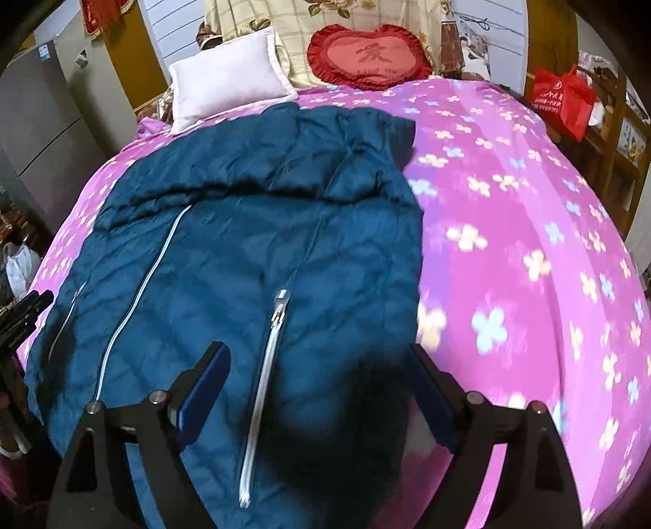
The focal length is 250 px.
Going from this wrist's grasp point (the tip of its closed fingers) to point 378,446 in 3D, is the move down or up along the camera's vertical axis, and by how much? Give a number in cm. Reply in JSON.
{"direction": "down", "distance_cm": 6.3}

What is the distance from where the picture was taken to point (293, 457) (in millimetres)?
123

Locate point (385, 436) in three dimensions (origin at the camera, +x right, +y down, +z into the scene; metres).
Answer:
(0.042, 0.093, 0.122)

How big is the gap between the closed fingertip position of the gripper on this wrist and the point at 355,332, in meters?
0.042

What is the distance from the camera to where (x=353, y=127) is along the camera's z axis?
25.8cm

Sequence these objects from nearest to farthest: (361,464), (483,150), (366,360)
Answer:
(361,464) < (366,360) < (483,150)

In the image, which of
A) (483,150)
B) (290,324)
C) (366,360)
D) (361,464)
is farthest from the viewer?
(483,150)

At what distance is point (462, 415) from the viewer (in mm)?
63

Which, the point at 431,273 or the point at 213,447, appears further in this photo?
the point at 431,273

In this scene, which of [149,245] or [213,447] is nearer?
[213,447]

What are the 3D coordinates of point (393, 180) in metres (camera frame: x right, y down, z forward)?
(0.074, -0.092, 0.215)

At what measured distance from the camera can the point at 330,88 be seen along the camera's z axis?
663 millimetres

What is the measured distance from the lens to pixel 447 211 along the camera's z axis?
24.3 cm

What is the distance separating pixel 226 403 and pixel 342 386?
0.080m

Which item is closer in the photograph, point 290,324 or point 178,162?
point 290,324

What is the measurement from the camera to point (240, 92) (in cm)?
58.4

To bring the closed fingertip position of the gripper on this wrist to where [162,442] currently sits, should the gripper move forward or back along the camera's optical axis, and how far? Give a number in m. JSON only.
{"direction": "back", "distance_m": 0.080}

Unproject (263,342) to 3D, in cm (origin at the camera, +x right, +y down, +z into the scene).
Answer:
(-3.7, 4.6, 17.2)

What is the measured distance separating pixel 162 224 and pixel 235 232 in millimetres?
136

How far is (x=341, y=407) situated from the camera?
0.136 meters

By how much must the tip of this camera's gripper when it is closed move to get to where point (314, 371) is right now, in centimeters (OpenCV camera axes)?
(-0.1, 2.4, 2.4)

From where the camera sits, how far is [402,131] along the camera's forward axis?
0.267 metres

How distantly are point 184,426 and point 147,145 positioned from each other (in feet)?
3.114

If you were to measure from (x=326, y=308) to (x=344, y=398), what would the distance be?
2.56 inches

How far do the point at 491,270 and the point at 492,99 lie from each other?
0.690 meters

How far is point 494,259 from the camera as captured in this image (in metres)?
0.200

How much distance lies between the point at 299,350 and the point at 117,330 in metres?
0.196
